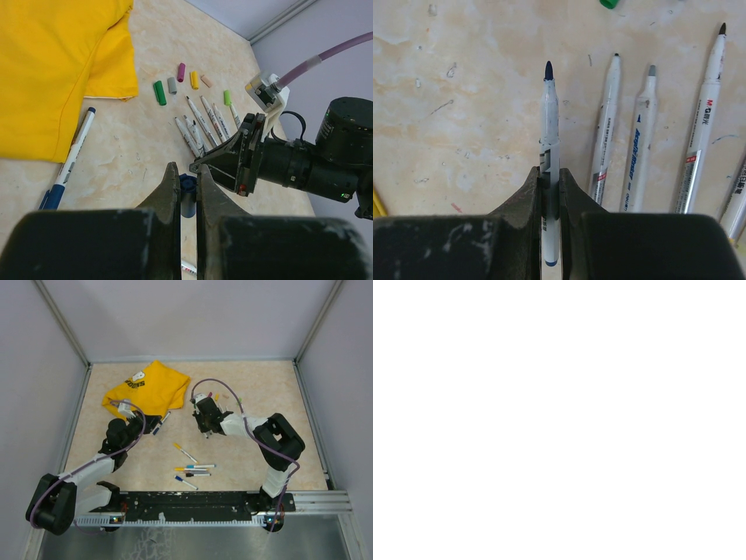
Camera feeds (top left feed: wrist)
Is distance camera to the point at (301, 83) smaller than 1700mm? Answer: yes
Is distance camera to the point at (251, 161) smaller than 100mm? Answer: no
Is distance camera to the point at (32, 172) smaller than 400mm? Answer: yes
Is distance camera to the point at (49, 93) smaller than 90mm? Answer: no
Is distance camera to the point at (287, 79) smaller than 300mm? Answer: yes
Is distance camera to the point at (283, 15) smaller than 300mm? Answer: no
